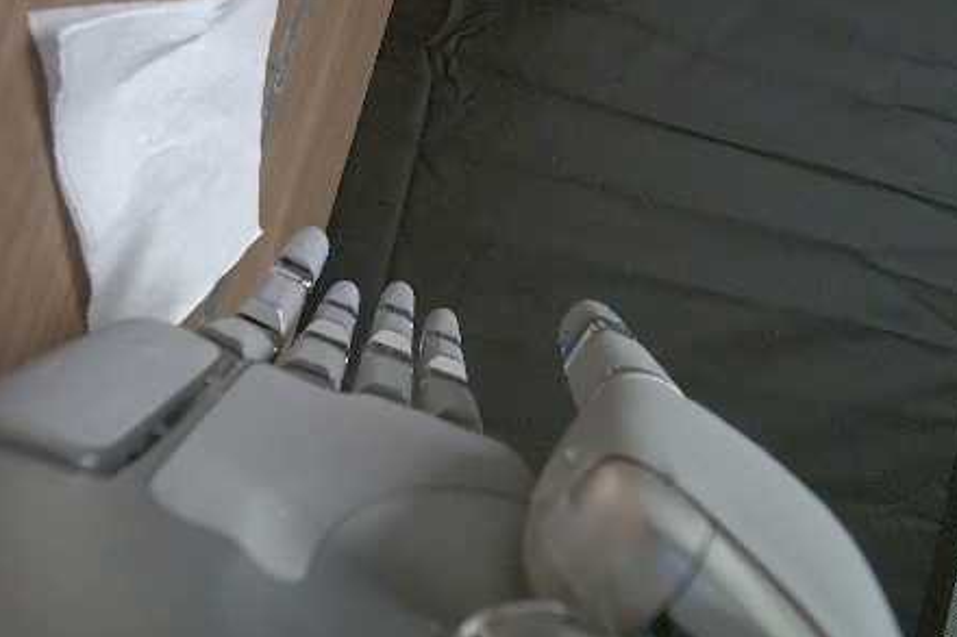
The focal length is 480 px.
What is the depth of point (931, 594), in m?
0.606
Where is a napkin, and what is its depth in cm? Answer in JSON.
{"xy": [164, 129], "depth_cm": 20.1}
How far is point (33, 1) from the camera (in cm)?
13.1
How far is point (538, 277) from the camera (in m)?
0.584
